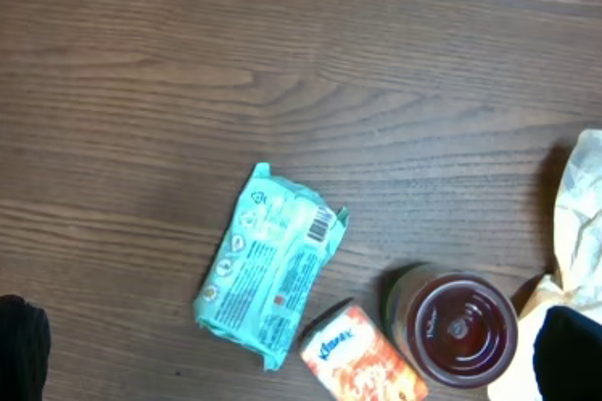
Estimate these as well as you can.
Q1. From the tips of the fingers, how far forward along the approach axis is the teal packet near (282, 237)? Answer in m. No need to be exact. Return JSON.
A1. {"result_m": 0.23}

